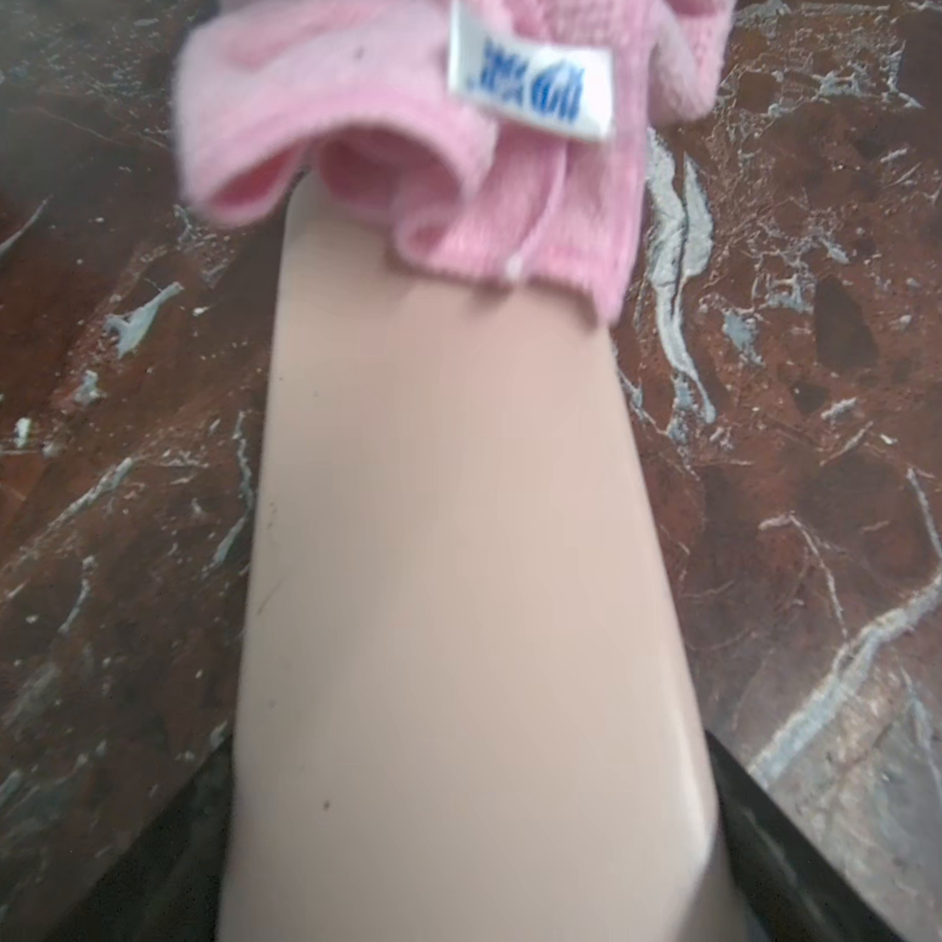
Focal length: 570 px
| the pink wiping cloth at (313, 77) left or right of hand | Left |
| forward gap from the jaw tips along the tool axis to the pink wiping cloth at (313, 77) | 36 millimeters |
